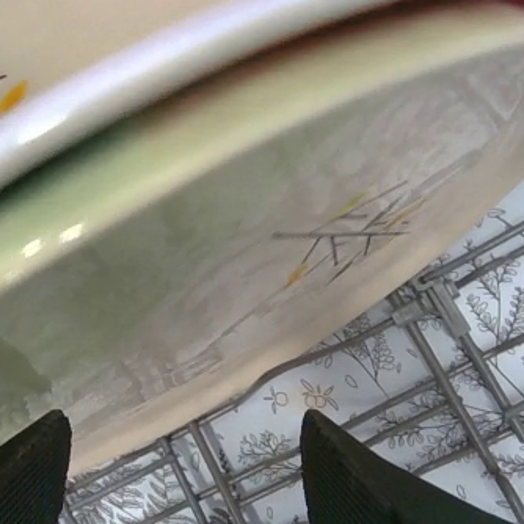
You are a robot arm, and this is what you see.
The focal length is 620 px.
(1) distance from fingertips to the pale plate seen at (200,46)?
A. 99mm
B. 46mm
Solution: A. 99mm
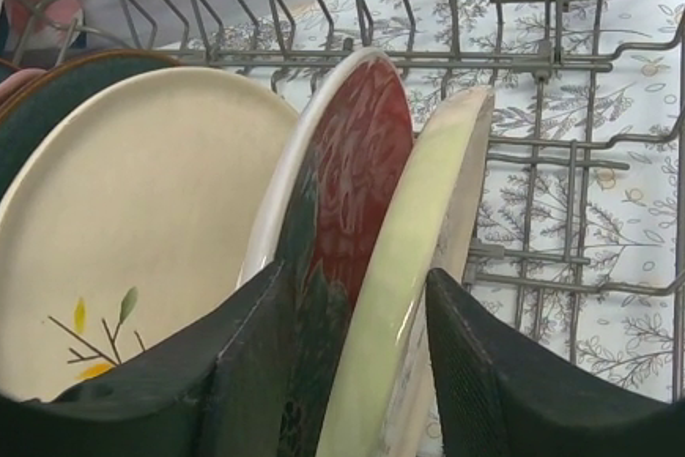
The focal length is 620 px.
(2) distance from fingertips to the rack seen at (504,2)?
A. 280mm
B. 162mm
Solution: A. 280mm
